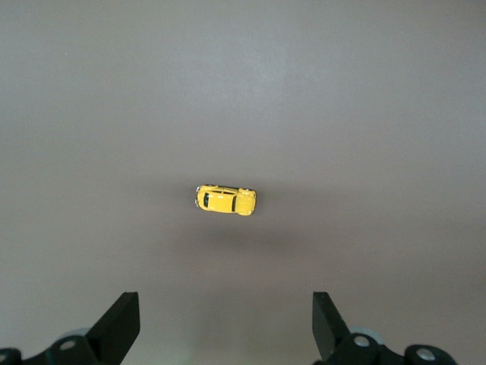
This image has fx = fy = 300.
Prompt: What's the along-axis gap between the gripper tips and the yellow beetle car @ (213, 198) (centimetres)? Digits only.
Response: 35.4

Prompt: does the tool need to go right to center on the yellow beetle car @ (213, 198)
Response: no

